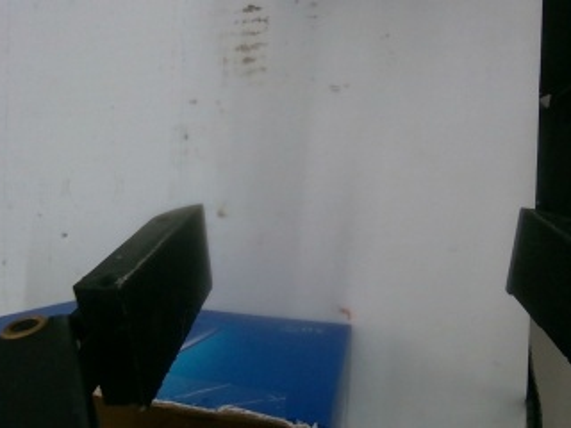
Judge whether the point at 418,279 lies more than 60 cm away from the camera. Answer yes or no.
no
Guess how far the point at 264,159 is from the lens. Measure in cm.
33.6 cm
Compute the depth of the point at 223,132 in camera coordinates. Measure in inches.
13.6 in
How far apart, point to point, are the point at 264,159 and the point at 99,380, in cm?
27.3 cm
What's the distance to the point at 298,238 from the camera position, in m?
0.328 m
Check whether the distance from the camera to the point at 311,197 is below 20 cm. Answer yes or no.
no
